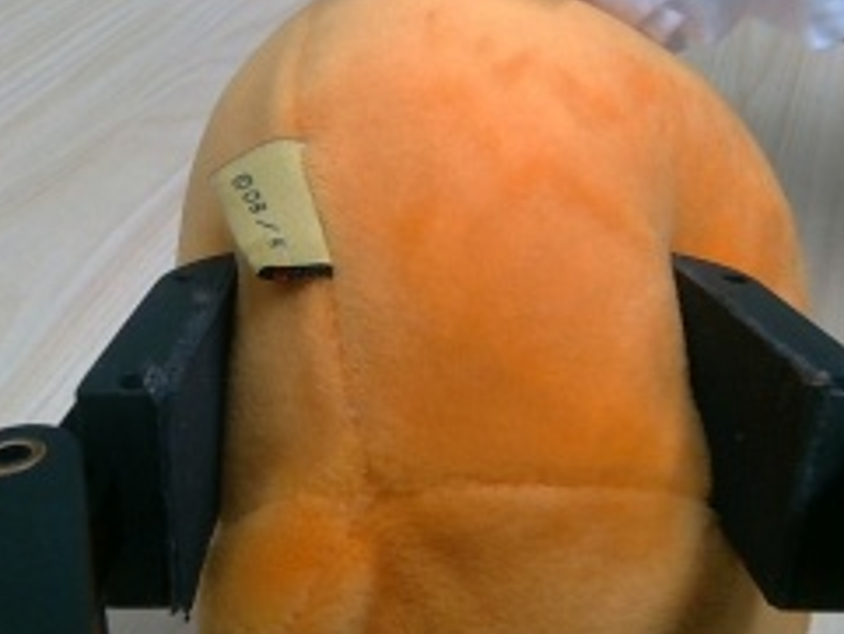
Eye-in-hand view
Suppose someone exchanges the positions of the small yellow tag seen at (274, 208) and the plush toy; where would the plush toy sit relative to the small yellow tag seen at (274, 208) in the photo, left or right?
Left.
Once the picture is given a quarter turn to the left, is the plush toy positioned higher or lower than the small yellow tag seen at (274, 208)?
Higher.
